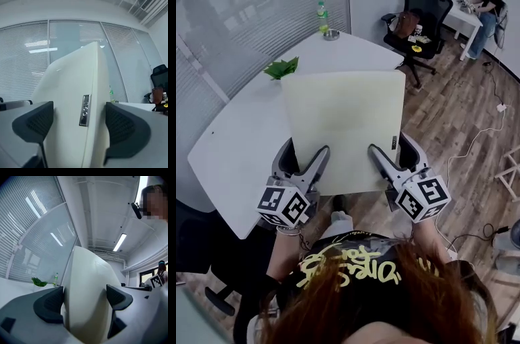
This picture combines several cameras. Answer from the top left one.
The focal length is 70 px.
From the lens, the spot at <111, 77> is about four feet away.
The distance of the spot at <111, 77> from the spot at <120, 3> is about eight feet.
The distance from the camera to the spot at <146, 44> is five feet.
The Euclidean distance from the spot at <136, 15> to the spot at <134, 18> measures one foot.
In this photo, of the spot at <96, 1> and the spot at <134, 18>, the one closer to the camera is the spot at <96, 1>.
Measured from the camera, the spot at <29, 19> is three feet away.
The estimated distance from the spot at <29, 19> to the spot at <96, 1> is six feet.
Between the spot at <120, 3> and the spot at <136, 15>, the object deeper in the scene is the spot at <136, 15>.
